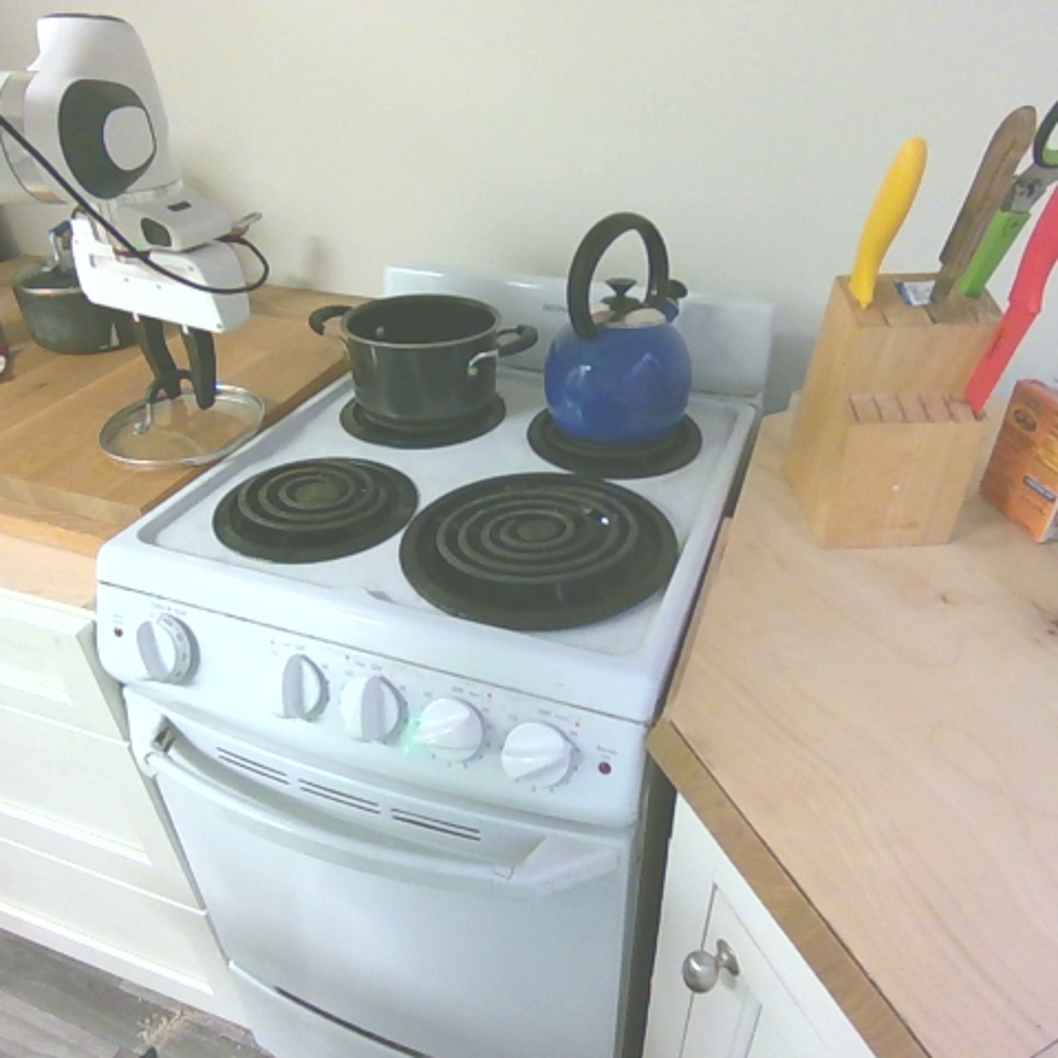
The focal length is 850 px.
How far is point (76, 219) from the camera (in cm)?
83.0
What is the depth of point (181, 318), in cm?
80.4
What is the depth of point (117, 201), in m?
0.74
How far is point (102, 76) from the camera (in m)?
0.66
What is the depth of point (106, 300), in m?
0.85
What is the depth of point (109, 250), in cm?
80.6
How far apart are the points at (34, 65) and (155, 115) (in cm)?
10.1
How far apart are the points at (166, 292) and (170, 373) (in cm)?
11.8
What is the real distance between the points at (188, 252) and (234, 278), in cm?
4.5
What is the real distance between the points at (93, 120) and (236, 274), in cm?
17.3
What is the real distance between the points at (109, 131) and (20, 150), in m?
0.06
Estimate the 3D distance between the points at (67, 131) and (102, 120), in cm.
2.8
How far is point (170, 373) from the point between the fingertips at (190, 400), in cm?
3.4
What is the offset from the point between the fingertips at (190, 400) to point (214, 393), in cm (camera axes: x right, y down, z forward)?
3.3, -0.4, -1.9
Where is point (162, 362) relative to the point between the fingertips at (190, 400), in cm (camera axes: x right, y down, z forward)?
-2.3, -3.6, -1.6
